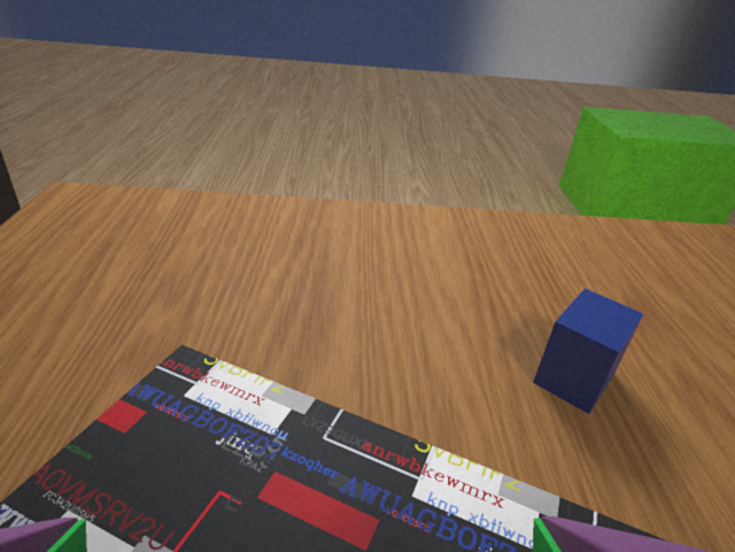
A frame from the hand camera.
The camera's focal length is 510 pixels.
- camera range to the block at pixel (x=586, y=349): 27.5 cm
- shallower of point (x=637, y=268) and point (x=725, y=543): point (x=725, y=543)
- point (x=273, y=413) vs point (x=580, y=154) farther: point (x=580, y=154)
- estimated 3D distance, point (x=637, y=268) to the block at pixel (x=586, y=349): 19.5 cm
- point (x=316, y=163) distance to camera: 246.8 cm
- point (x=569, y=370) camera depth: 28.7 cm
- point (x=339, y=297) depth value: 36.4 cm
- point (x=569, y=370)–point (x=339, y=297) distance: 15.9 cm
